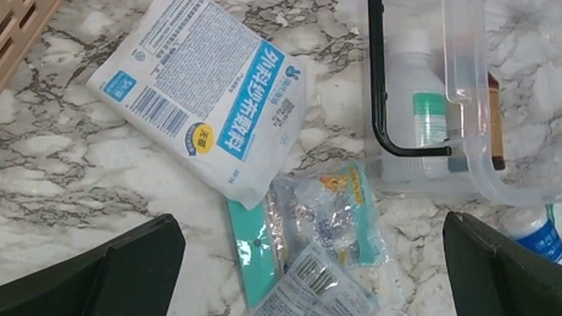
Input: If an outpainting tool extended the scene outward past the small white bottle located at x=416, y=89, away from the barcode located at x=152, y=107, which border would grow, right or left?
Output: right
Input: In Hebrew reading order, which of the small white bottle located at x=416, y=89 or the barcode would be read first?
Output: the small white bottle
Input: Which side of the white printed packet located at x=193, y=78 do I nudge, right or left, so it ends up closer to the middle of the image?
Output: left
